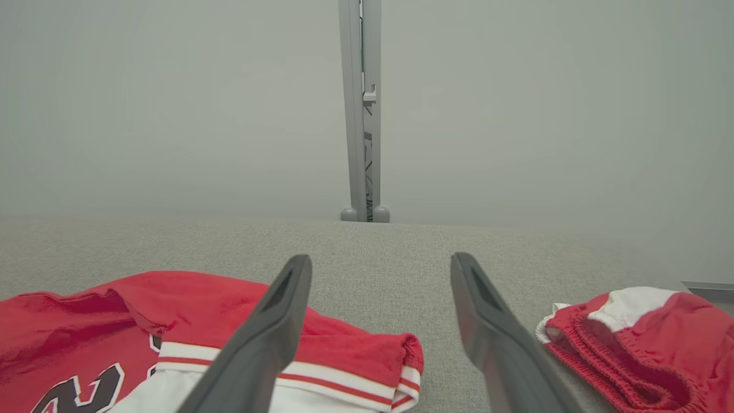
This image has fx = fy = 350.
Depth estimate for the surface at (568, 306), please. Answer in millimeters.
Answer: Approximately 282 mm
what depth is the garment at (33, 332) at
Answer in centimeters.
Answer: Approximately 24.0 cm
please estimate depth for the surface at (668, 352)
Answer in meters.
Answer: Approximately 0.229 m
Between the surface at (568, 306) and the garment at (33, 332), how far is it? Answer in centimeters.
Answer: Approximately 41.1 cm
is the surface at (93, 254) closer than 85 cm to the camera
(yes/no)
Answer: Yes
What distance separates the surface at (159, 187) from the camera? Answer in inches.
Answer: Approximately 32.4 in
